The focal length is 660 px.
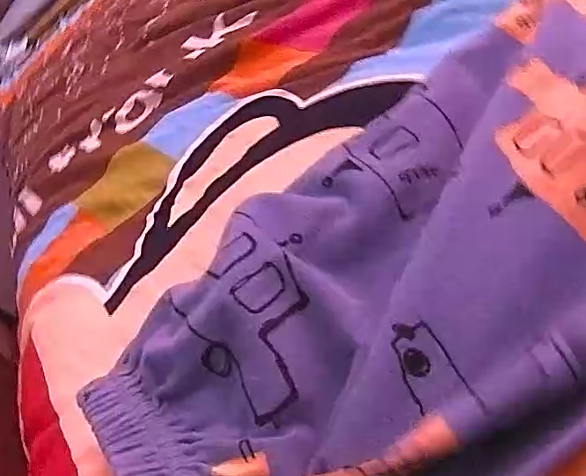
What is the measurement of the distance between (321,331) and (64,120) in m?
0.555

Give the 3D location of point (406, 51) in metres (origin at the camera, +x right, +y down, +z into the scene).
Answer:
(0.060, -0.102, 0.338)

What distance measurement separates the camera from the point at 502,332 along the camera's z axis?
0.151 m

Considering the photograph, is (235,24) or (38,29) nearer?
(235,24)

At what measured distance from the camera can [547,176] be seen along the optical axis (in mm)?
168

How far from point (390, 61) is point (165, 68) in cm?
28.5

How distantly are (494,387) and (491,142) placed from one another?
0.256 feet

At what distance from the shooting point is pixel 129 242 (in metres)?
0.375

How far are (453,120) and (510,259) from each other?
7.5 centimetres

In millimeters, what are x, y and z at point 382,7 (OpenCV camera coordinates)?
(55, -148, 393)

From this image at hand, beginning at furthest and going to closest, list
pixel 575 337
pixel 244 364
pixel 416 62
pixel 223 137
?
1. pixel 223 137
2. pixel 416 62
3. pixel 244 364
4. pixel 575 337

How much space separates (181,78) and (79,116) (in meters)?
0.176

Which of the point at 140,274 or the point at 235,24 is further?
the point at 235,24

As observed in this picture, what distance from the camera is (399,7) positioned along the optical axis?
380 mm

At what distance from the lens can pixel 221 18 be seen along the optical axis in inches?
22.53

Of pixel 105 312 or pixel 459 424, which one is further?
pixel 105 312

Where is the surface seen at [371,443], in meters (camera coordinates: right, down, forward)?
(0.019, 0.050, 0.153)

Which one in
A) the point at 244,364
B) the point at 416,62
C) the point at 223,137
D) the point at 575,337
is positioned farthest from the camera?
the point at 223,137

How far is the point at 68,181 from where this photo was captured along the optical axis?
518 millimetres

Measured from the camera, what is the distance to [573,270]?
151 mm

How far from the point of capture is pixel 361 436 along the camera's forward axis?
0.511 feet

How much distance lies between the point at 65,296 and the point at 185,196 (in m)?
0.094

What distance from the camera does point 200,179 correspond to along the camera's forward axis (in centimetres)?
37.1
